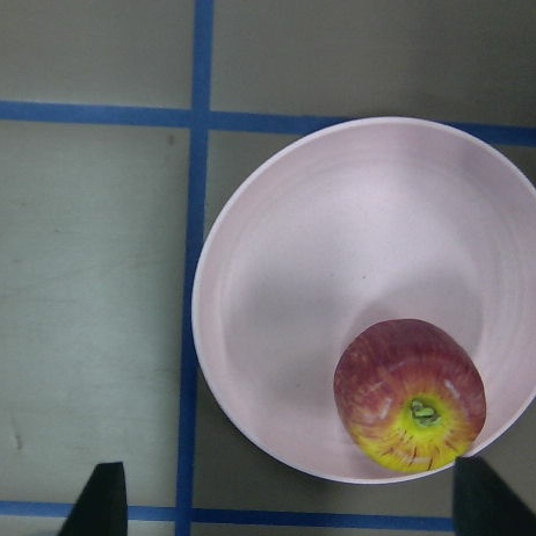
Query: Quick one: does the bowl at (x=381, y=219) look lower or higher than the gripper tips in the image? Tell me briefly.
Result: In the image, the bowl at (x=381, y=219) appears higher than the gripper tips.
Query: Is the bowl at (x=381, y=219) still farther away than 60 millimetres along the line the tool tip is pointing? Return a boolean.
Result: True
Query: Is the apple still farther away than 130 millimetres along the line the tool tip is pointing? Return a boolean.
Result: False
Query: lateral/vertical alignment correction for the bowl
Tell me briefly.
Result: 64 millimetres to the right and 76 millimetres up.
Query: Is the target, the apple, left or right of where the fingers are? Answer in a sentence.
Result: I'm going with right.
